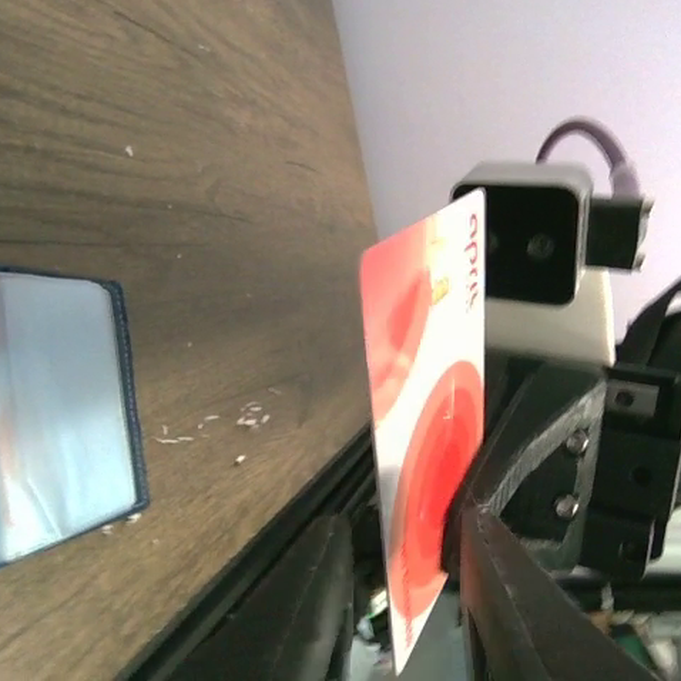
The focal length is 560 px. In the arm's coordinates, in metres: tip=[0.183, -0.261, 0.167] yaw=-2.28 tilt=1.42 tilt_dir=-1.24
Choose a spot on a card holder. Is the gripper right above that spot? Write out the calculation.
Card holder: pixel (42, 430)
Spot straight below the gripper: (391, 548)
Gap right in the picture ≈ 0.042 m (measured in the arm's xy plane; from this camera angle, the point appears left of the landing spot)
Gap up in the picture ≈ 0.060 m
Picture right, in the arm's axes = (cos(yaw), sin(yaw)) = (cos(-2.28), sin(-2.28)) = (-0.651, -0.759)
Picture up, in the arm's axes = (-sin(yaw), cos(yaw)) = (0.759, -0.651)
Move = gap right × picture right + gap up × picture up = 0.042 × (-0.651, -0.759) + 0.060 × (0.759, -0.651) = (0.018, -0.071) m
New position = tip + move = (0.183, -0.261) + (0.018, -0.071) = (0.201, -0.332) m
Distance to move = √(0.018² + (-0.071)²) = 0.073 m
Lined up (within 0.02 m)? 0.073 ≥ 0.02, so no
